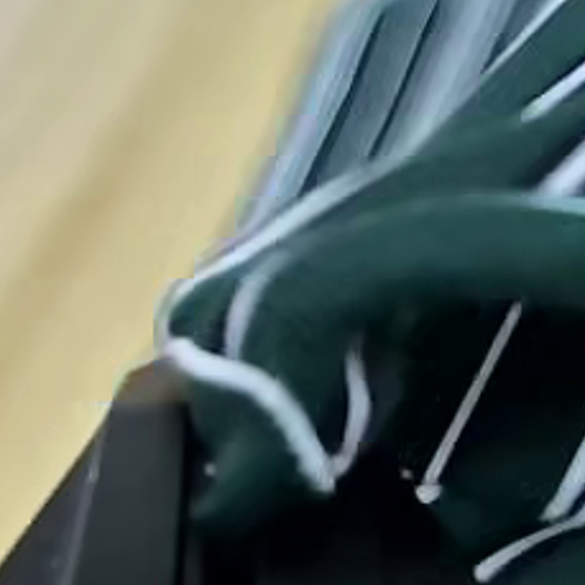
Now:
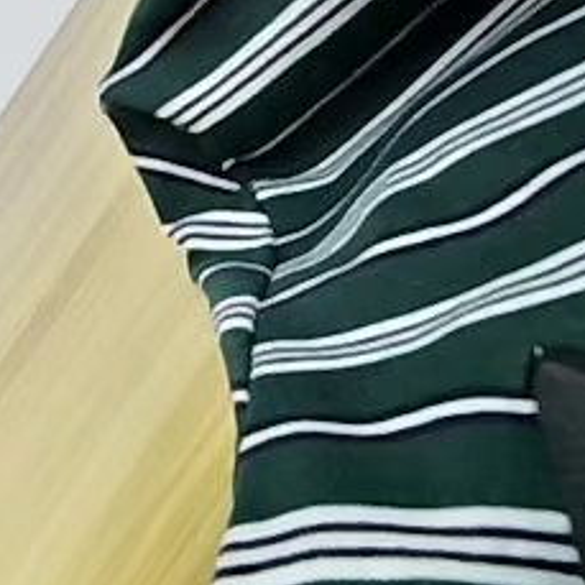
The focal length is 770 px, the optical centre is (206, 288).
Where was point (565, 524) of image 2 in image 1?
moved
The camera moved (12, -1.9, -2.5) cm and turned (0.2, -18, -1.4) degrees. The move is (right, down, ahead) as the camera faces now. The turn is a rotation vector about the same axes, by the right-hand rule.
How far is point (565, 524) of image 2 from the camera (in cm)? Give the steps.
Same point in image 1: it moved, so can't triangulate
Depth ≈ 7.3 cm
